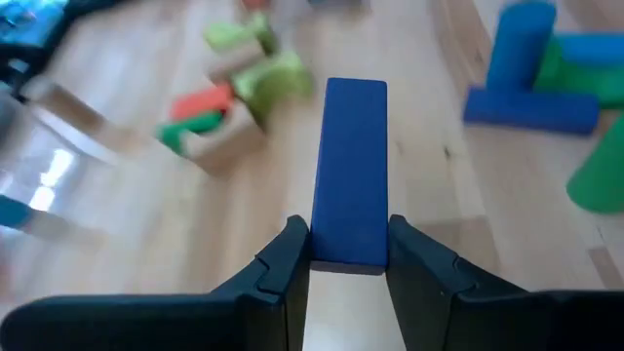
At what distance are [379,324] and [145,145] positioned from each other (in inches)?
11.09

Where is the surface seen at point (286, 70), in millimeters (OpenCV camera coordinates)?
(-25, -94, 274)

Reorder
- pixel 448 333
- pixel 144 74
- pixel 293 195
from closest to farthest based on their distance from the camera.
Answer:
pixel 448 333 → pixel 293 195 → pixel 144 74

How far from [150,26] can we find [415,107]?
0.414 metres

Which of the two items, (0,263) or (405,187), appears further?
(0,263)

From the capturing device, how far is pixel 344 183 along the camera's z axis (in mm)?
106

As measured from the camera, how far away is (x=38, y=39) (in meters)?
0.488

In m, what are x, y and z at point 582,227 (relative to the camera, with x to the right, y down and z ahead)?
(0.149, 0.028, 0.175)

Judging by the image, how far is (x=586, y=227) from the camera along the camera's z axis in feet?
0.571

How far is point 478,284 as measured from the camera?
62mm

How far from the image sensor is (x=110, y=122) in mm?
364

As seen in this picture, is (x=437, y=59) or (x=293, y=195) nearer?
(x=293, y=195)

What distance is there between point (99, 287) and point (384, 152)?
262mm

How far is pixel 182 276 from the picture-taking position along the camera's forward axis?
235mm

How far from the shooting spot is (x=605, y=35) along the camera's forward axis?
20.8 cm

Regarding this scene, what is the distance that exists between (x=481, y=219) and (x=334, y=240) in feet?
0.442

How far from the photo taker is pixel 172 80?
1.212 feet

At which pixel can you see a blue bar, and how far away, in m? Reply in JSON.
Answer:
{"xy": [351, 170], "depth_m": 0.109}
